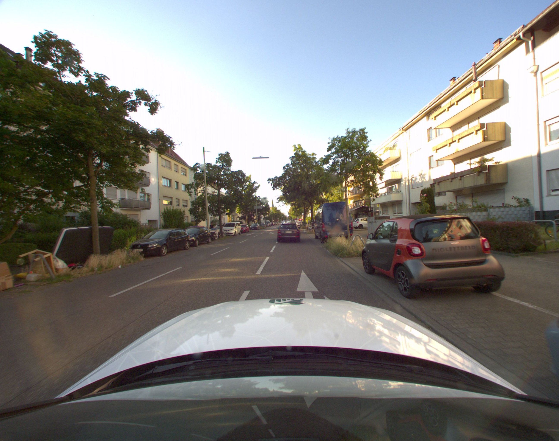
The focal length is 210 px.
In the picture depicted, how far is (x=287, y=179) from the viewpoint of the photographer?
2684 centimetres

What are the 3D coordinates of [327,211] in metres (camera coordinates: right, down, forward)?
(2.83, -0.50, 13.26)

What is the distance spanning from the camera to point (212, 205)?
943 inches

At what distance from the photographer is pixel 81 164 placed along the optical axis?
349 inches

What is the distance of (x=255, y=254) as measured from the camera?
9726 millimetres

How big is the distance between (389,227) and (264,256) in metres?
5.80

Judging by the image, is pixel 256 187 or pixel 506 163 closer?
pixel 506 163

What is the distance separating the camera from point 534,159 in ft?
40.2

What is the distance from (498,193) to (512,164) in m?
2.07

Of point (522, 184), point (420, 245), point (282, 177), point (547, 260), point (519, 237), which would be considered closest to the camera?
point (420, 245)

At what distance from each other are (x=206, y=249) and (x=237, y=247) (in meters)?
2.08

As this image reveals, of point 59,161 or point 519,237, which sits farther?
point 59,161

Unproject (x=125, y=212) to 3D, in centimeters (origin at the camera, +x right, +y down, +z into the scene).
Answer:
(-1748, -75, 2320)

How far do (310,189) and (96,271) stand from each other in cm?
2142

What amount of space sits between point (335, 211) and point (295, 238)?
10.8 ft

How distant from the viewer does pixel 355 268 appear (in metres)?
6.67

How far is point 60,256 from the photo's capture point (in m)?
7.71

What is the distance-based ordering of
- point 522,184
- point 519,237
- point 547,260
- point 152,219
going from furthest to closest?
point 152,219 → point 522,184 → point 519,237 → point 547,260

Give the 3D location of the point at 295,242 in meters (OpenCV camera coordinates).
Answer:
(0.91, 1.66, 15.10)

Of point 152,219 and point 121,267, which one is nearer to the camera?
point 121,267

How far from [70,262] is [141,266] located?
2399 mm

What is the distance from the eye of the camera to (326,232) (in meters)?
13.2

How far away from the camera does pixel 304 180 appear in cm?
2348
